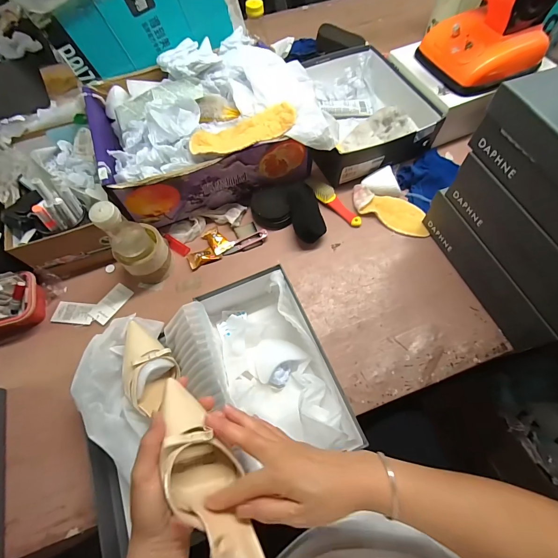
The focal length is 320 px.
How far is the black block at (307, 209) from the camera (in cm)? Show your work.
Edge pixels: (294, 184), (314, 243)
True span: about 12.9 cm
Span in the image = sqrt((314 - 294)^2 + (243 - 184)^2) = 62 px
Depth = focal length * true span / span in the image = 320 * 12.9 / 62 = 66.6 cm
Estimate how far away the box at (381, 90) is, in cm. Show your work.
Edge pixels: (314, 162), (441, 114)
True span: about 31.5 cm
Span in the image = sqrt((441 - 314)^2 + (162 - 114)^2) = 136 px
Depth = focal length * true span / span in the image = 320 * 31.5 / 136 = 74.1 cm
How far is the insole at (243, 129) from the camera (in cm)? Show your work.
Edge pixels: (190, 150), (296, 114)
True span: about 20.6 cm
Span in the image = sqrt((296 - 190)^2 + (150 - 114)^2) = 112 px
Depth = focal length * true span / span in the image = 320 * 20.6 / 112 = 58.9 cm
